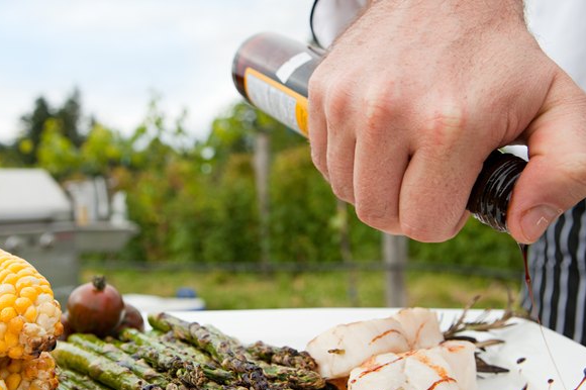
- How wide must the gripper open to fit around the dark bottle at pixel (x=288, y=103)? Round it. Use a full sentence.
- The span of the dark bottle at pixel (x=288, y=103) from edge to edge is 6 centimetres.
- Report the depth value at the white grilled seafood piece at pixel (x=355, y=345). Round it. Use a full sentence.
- The camera's distance to the white grilled seafood piece at pixel (x=355, y=345) comes out to 57 centimetres.
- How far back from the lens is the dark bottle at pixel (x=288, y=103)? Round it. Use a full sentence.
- The depth of the dark bottle at pixel (x=288, y=103) is 62 centimetres.
